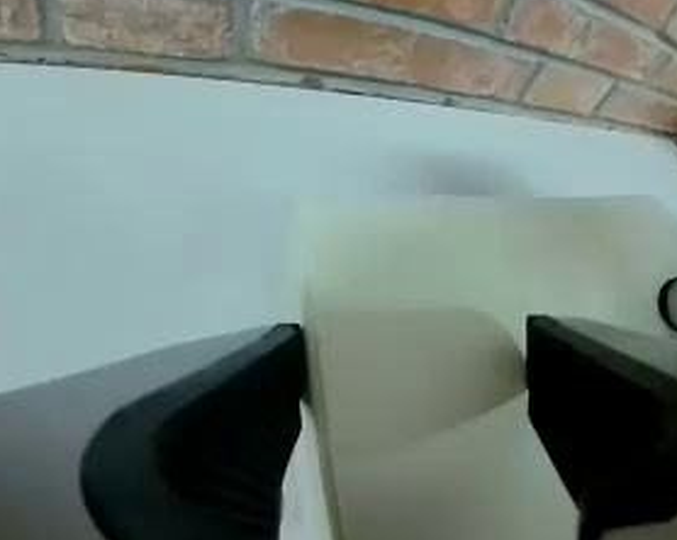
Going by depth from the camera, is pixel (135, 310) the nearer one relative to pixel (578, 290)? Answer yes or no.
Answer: no
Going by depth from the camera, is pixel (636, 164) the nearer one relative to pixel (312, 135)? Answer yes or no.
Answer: no
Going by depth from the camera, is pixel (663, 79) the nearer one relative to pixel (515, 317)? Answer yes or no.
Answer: no
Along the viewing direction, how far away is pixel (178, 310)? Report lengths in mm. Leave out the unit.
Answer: 176
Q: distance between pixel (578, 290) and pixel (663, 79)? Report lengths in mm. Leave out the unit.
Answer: 397
